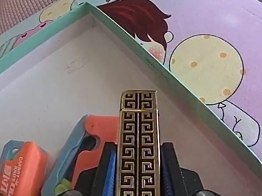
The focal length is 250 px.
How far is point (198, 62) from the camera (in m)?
0.196
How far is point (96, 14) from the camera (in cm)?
24.0
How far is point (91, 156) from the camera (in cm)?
15.3
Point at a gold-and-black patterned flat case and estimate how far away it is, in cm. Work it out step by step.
Position in the image: (139, 163)
Edges: (118, 165), (159, 167)
Size in pixels = √((159 − 118)² + (167 − 165)²) = 41 px
Physical size ≈ 1.7 cm
Distance = focal length × physical size / size in pixels = 250 × 1.7 / 41 = 10.4 cm
